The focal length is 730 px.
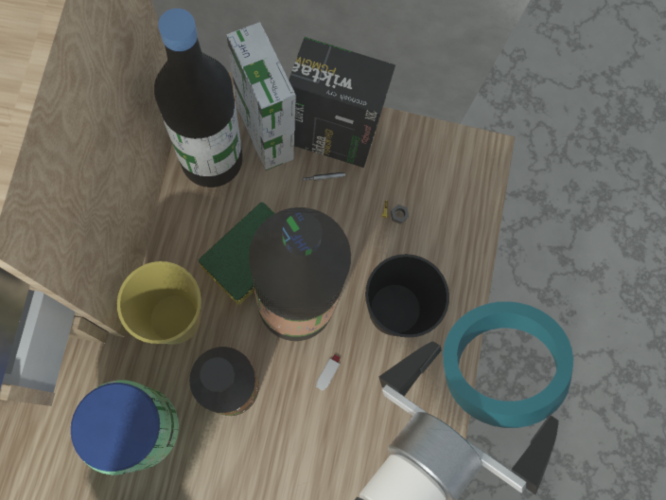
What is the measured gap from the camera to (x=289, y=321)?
0.70 meters

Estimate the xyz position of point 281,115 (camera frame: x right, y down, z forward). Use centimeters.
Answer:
(-5.3, -14.0, 75.7)

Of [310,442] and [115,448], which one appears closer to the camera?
[115,448]

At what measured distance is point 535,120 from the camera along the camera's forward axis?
189.5 centimetres

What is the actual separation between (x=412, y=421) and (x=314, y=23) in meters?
0.89

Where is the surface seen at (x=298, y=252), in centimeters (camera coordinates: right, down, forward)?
(-2.6, 0.2, 55.6)

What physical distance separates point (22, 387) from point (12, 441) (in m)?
0.25

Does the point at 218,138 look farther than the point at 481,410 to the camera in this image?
Yes

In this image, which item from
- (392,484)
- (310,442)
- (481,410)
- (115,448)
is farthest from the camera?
(310,442)

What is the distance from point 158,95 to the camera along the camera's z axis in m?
0.70

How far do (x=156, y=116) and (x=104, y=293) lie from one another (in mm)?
204

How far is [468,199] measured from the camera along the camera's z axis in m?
0.90

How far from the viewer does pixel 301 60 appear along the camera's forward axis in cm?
75.8

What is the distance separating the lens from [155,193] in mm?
854

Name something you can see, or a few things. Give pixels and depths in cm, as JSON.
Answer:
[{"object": "bottle", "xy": [197, 104], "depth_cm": 68.4}]

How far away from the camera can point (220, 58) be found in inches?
57.24

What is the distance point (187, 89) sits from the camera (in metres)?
0.67

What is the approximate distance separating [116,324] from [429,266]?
342 millimetres
